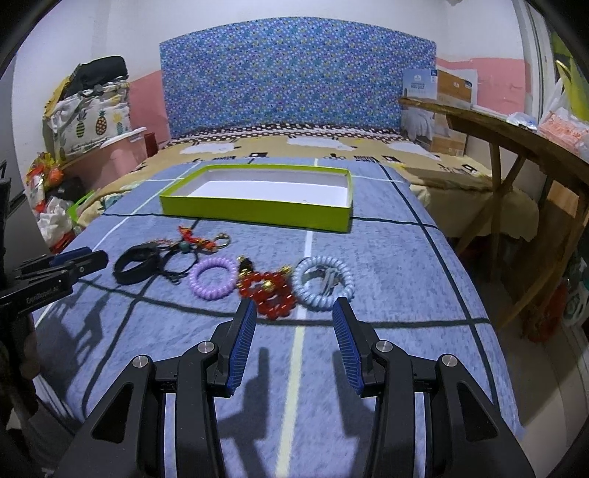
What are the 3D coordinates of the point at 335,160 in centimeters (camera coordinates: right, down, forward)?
(10.2, -21.0, 51.5)

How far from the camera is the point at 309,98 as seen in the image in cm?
126.8

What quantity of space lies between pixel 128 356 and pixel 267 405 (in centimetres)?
11.7

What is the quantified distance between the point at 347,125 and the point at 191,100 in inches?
43.99

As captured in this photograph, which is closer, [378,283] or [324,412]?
[324,412]

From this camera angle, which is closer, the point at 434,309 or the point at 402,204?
the point at 434,309

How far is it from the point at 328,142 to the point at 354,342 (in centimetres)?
112.5

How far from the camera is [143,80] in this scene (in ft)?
3.481

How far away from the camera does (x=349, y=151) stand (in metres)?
0.895

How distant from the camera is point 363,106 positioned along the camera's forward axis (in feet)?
4.190

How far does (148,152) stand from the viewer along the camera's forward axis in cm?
116.8

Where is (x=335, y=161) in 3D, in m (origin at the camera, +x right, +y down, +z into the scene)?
(0.101, -0.201, 0.504)

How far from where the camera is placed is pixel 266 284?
6.97 inches

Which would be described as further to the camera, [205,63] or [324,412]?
[205,63]

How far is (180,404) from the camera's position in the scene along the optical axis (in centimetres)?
4.8

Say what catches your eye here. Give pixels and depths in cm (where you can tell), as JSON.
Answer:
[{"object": "shallow green box", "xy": [258, 215], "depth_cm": 28.0}, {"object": "wooden table", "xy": [515, 136]}, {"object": "pale blue coil bracelet", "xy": [324, 283]}, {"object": "red cord charm", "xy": [201, 241]}, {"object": "red bead bracelet", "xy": [269, 294]}, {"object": "black band", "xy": [133, 266]}]

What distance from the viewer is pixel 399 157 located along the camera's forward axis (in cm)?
86.2

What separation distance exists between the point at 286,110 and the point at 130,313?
151.4 centimetres
